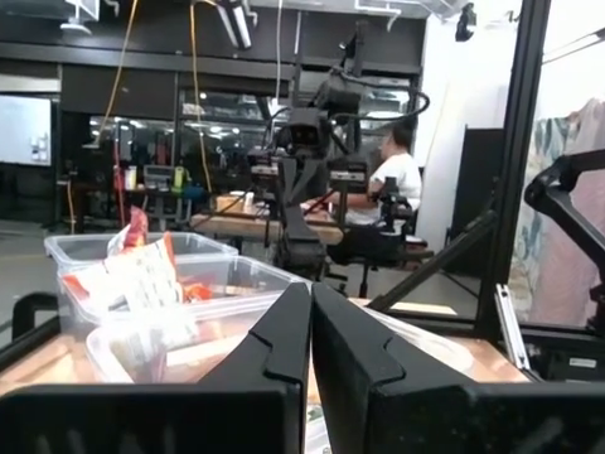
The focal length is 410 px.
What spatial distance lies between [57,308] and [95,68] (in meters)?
4.795

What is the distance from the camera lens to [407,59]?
5017 mm

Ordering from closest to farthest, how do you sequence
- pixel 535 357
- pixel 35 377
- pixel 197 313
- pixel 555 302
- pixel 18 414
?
pixel 18 414
pixel 197 313
pixel 35 377
pixel 535 357
pixel 555 302

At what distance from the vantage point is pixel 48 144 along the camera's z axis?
4.445 metres

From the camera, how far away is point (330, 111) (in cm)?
61.3

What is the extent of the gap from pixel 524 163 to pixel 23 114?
522.5 cm

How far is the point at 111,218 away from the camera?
4.535m

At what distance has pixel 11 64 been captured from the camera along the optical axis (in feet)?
14.725

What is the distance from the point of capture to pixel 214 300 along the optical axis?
0.405 meters

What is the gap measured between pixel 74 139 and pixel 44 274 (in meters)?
1.787

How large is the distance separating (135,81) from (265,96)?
4.971 feet

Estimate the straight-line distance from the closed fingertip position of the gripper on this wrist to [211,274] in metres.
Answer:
0.513

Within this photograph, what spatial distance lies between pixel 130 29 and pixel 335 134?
494.2cm

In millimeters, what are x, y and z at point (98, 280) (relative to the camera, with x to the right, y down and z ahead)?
(-205, 54, 393)

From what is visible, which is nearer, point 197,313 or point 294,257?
point 197,313

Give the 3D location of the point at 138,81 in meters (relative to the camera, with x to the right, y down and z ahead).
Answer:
(-1.912, -1.689, 4.586)

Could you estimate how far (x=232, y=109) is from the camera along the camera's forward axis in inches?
185.99

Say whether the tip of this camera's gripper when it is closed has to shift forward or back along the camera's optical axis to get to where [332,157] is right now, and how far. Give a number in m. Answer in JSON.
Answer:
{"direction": "forward", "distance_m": 0.495}

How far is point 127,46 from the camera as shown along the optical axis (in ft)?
14.972

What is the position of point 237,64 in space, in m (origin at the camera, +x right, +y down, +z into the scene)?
(-0.759, -1.875, 4.676)

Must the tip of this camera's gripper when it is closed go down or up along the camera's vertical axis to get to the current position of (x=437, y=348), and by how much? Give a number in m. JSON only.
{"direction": "down", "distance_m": 0.086}

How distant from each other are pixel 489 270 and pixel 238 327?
58.5cm

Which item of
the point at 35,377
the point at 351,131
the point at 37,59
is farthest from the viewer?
the point at 37,59

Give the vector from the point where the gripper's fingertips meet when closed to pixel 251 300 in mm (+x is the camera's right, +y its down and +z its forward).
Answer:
(-55, 57, 312)

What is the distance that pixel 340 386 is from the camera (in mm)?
76

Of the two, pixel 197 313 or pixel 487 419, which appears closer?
pixel 487 419

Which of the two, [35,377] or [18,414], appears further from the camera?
[35,377]
